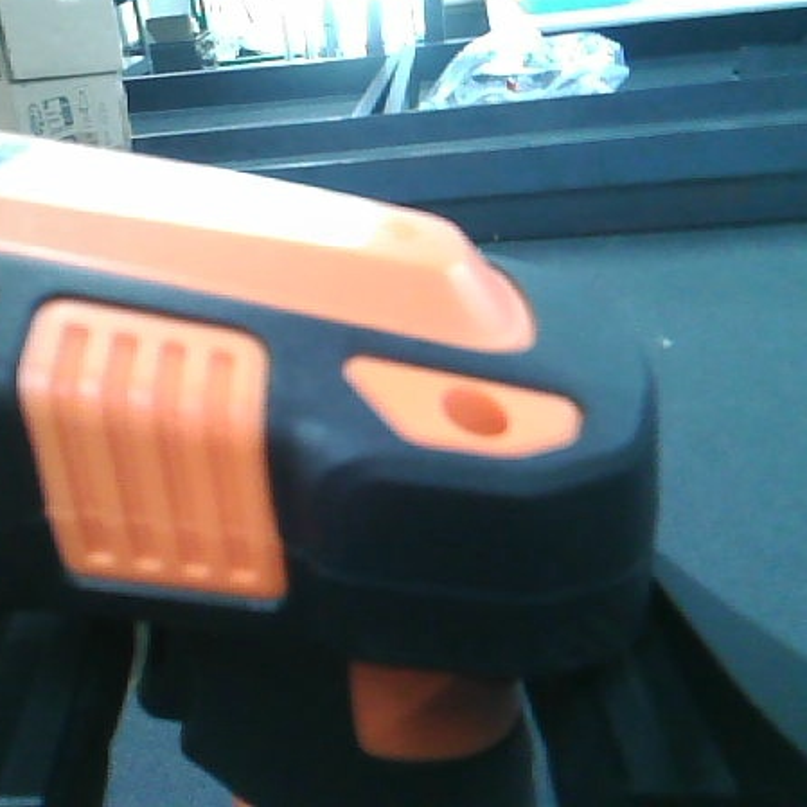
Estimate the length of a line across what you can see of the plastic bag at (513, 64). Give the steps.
True size ~ 27.0 cm
Edges: (445, 71), (622, 54)
Size in pixels = sqrt((622 - 445)**2 + (71 - 54)**2) = 178 px
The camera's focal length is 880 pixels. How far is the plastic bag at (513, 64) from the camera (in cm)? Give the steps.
Distance = focal length * true size / size in pixels = 880 * 27.0 / 178 = 133.5 cm
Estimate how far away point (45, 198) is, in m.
0.078
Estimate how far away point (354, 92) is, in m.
1.609
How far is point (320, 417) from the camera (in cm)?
6.7
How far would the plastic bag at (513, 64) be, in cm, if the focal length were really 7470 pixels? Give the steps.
Distance = focal length * true size / size in pixels = 7470 * 27.0 / 178 = 1133.1 cm
